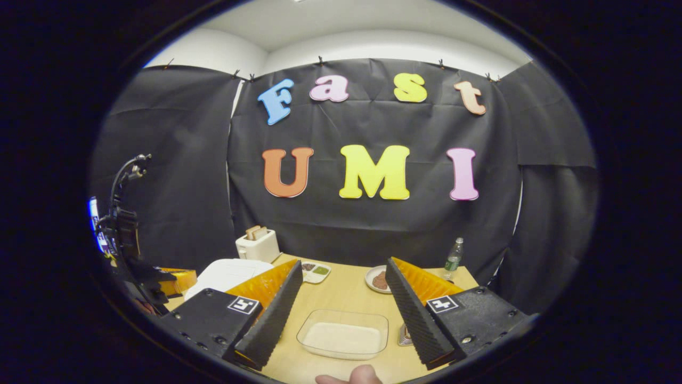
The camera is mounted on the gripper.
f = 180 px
The camera's distance to point (350,266) is greater than its distance to the cooker @ (226,272) by 40 centimetres.
Of point (237,103) and point (366,274), the one farther from the camera is point (237,103).
The estimated distance from the cooker @ (226,272) to point (232,96) is 114 centimetres.
The camera sees point (432,149) at a depth of 78 centimetres.
The 3D distance between point (432,149) and point (452,141) comes to 15 centimetres.
Going straight from point (237,103) to point (350,266) covers 133 centimetres.
